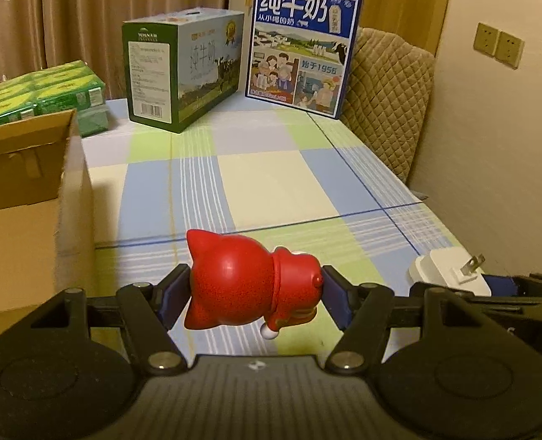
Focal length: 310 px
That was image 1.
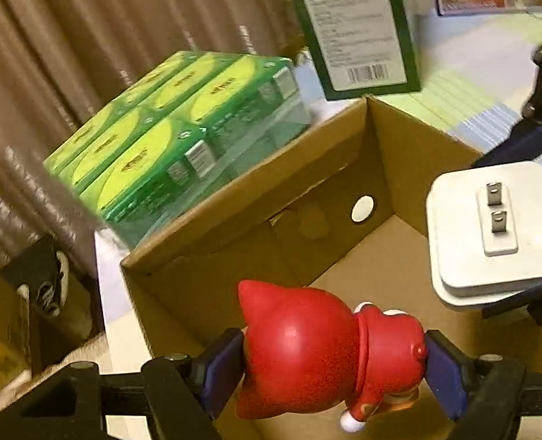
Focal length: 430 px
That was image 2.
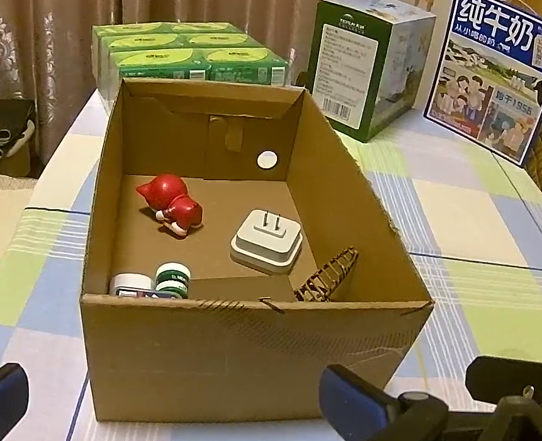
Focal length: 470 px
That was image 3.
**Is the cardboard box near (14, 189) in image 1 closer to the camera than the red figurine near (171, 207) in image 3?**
yes

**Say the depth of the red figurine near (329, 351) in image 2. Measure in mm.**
128

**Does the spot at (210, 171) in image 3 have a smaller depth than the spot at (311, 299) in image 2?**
no

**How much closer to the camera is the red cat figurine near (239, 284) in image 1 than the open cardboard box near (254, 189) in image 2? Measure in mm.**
158

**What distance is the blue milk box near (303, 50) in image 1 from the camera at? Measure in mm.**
588

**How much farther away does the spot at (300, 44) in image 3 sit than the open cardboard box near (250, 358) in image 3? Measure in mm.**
1340

